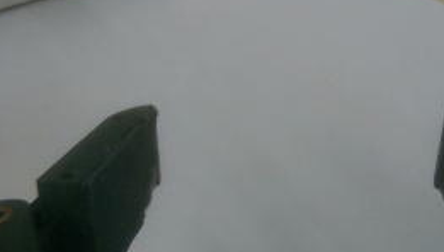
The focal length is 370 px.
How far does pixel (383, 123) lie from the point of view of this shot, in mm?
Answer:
I'd estimate 247 millimetres.
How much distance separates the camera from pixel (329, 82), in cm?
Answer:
Looks like 27.4 centimetres.
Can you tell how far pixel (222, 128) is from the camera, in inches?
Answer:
Roughly 9.8 inches.
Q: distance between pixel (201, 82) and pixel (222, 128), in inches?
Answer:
About 1.8 inches.
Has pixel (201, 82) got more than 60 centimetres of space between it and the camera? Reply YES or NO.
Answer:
NO.
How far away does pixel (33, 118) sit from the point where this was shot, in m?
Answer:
Maybe 0.259 metres.
